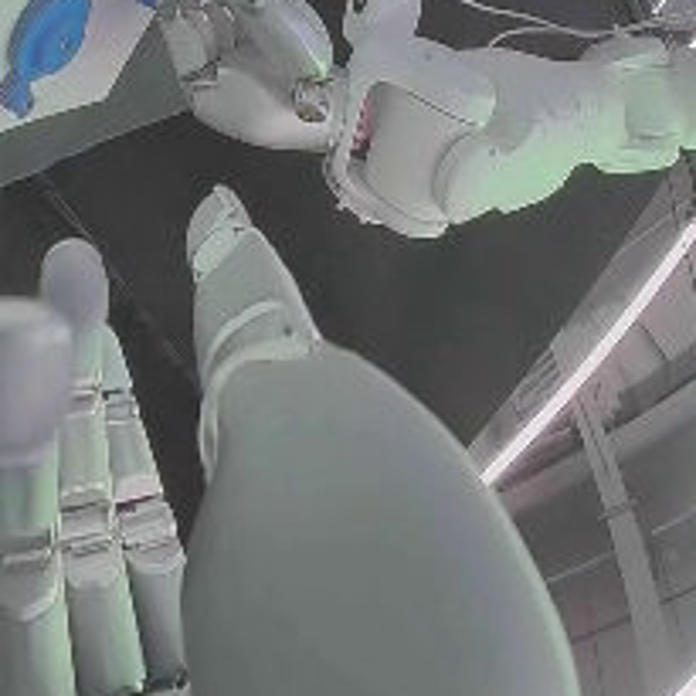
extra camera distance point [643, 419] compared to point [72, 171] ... 208 cm.
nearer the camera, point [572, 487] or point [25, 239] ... Point [25, 239].
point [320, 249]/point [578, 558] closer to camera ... Point [320, 249].
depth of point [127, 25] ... 32 cm.
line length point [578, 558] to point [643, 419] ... 90 cm.
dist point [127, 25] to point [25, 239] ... 62 cm.
